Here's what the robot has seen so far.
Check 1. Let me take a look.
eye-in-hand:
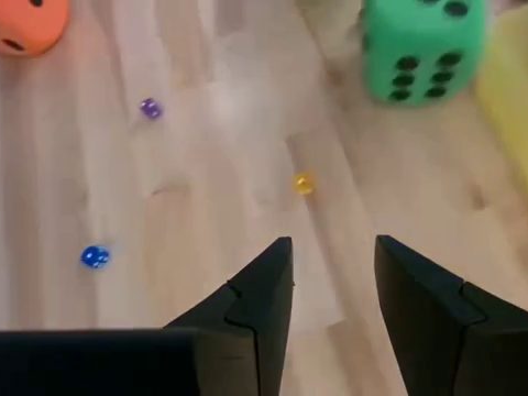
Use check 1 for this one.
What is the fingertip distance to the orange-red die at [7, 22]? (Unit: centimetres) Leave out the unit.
39.6

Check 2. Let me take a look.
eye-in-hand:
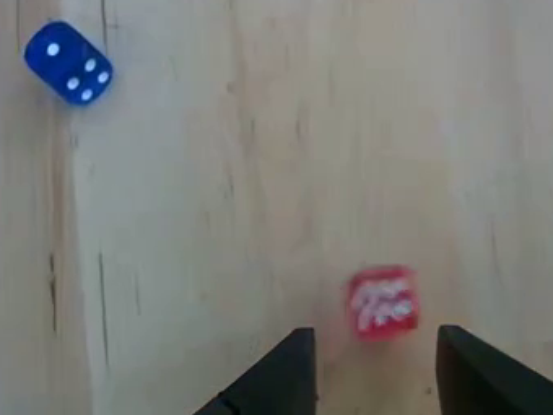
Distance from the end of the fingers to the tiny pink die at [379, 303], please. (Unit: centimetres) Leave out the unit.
1.7

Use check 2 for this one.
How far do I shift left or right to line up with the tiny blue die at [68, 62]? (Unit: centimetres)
left: 7.3

